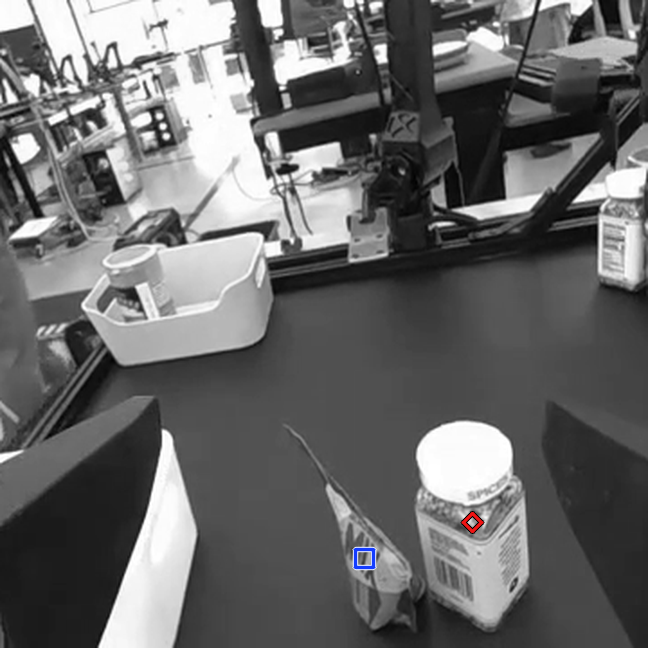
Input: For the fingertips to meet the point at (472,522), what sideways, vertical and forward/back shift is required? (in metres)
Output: Right by 0.069 m; down by 0.122 m; forward by 0.128 m
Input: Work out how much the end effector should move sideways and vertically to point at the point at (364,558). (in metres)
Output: Right by 0.023 m; down by 0.167 m
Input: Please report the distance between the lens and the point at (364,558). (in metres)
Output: Around 0.312 m
